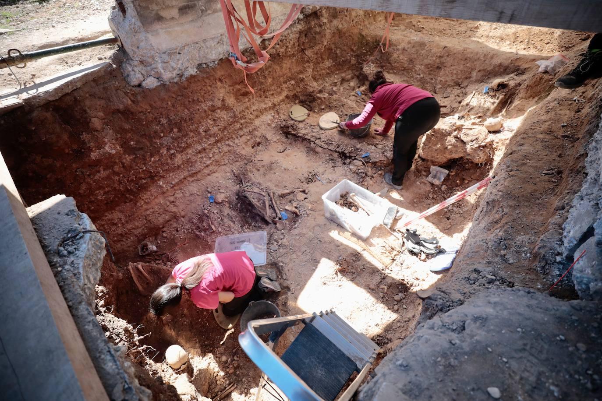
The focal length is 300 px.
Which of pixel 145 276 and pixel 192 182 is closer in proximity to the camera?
pixel 145 276

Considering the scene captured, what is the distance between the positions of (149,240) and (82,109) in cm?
193

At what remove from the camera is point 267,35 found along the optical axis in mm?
4508

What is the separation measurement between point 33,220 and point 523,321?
3399 mm

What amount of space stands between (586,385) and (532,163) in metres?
2.43

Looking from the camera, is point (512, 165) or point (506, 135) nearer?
point (512, 165)

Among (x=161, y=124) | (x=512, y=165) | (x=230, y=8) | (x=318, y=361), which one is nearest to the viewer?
(x=318, y=361)

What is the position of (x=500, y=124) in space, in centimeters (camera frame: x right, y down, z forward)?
(286, -110, 425)

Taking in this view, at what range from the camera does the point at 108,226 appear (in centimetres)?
414

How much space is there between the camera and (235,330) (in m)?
3.55

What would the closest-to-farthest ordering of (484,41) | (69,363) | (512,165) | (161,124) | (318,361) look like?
(69,363)
(318,361)
(512,165)
(161,124)
(484,41)

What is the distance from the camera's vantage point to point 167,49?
4.30 meters

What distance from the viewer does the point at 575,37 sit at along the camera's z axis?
205 inches

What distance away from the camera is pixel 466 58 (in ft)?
20.0

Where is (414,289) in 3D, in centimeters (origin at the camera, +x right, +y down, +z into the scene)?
(136, 106, 354)

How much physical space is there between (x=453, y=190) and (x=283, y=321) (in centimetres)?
360

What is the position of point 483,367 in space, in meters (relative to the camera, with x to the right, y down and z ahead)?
(0.91, 0.83, 1.48)

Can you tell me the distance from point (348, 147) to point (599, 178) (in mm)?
3653

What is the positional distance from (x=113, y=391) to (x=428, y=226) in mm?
3921

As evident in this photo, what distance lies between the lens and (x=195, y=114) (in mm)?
4836

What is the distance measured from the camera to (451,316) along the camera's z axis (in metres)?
1.84

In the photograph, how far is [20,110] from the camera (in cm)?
338

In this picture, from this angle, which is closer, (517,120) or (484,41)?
(517,120)
